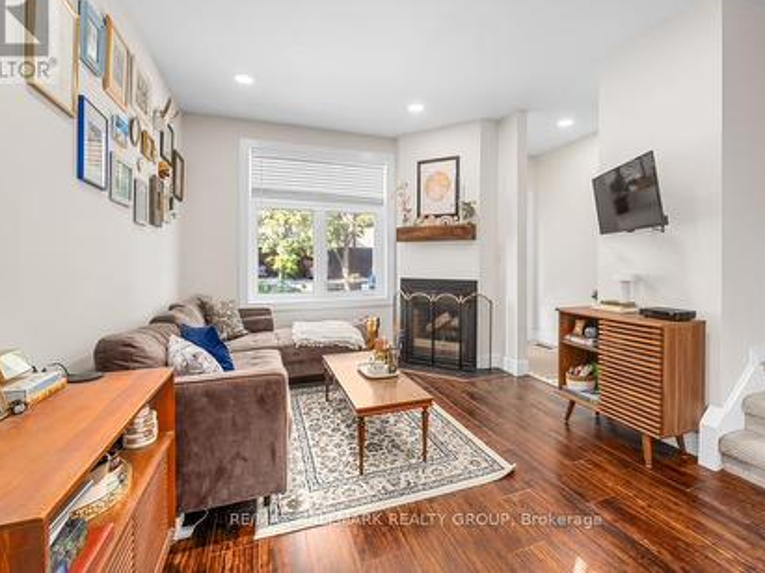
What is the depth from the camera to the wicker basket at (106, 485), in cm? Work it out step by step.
Opposite edges: (120, 457), (89, 521)
Real size parallel to the image plane ≈ 20.3 cm
Size in pixels = √((120 - 89)² + (521 - 457)²) = 71 px
Focal length ≈ 380 px
Distance from the camera = focal length × real size / size in pixels = 380 × 20.3 / 71 = 108.6 cm
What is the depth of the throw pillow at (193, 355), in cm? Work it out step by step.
Opposite edges: (167, 342), (223, 371)
Real size parallel to the image plane ≈ 32.0 cm
Size in pixels = √((223 - 167)² + (371 - 342)²) = 63 px
Distance from the camera = focal length × real size / size in pixels = 380 × 32.0 / 63 = 193.0 cm
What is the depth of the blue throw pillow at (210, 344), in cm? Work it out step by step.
Opposite edges: (180, 325), (235, 368)
Real size parallel to the image plane ≈ 42.2 cm
Size in pixels = √((235 - 180)² + (368 - 325)²) = 70 px
Distance from the camera = focal length × real size / size in pixels = 380 × 42.2 / 70 = 229.1 cm
